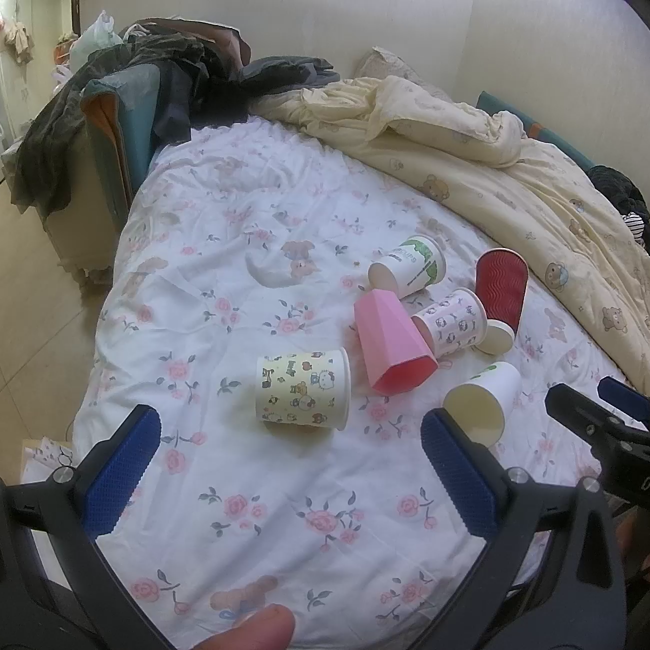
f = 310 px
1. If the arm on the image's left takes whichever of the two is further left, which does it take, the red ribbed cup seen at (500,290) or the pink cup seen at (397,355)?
the pink cup
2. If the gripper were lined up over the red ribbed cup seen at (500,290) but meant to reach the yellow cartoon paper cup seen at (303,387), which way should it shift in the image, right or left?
left
